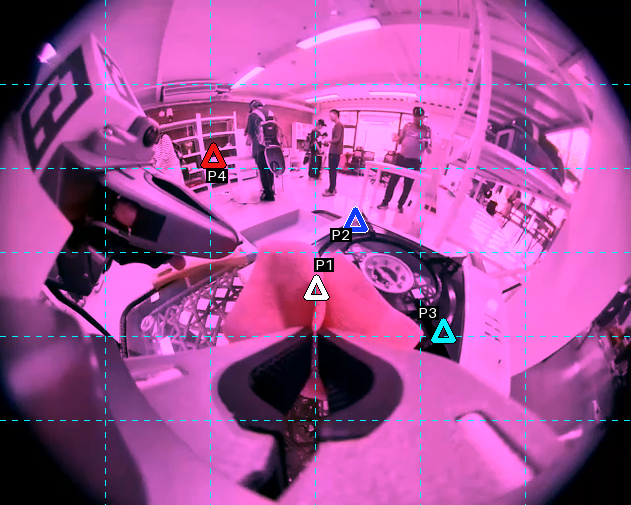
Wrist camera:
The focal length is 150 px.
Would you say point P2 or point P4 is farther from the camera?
point P4

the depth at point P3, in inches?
4.4 inches

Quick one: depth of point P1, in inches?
4.8 inches

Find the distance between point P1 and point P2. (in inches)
8.0 inches

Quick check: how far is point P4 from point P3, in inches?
191.4 inches

